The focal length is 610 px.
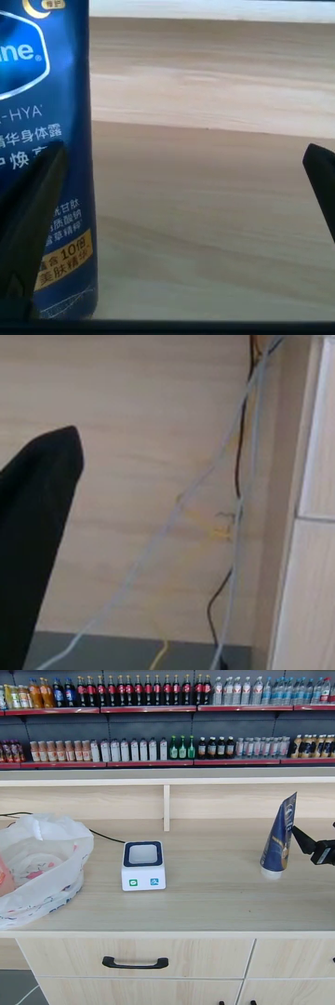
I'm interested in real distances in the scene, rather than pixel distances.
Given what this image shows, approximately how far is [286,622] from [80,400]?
53.9 centimetres

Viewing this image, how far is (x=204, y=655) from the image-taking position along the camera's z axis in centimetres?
114.7

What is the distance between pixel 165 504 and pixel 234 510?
11.2 centimetres

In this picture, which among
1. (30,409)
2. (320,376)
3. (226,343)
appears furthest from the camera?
(30,409)

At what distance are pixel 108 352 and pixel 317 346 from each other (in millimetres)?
548

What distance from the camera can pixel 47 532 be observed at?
0.380 ft

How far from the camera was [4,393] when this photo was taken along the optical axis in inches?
35.36

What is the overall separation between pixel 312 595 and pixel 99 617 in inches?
32.34

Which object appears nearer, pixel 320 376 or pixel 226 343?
pixel 320 376

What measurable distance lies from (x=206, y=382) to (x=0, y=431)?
0.330 m

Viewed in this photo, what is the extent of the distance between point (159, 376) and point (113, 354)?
6.7 cm

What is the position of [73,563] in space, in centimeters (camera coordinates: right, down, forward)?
(-16.5, 10.8, 111.8)

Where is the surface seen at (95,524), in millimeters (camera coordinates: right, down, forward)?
(-119, 37, 1042)

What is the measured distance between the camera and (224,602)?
108.5cm

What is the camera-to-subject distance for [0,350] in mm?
851

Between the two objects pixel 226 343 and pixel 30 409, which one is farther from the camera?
pixel 30 409

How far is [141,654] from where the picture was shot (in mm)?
1164

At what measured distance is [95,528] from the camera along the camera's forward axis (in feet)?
3.440

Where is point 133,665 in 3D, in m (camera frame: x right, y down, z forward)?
(-0.059, 0.300, 1.150)

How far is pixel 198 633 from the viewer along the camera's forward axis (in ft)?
3.794

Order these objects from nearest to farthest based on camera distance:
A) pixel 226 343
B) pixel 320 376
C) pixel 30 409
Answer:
1. pixel 320 376
2. pixel 226 343
3. pixel 30 409

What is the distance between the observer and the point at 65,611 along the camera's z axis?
1.214 meters
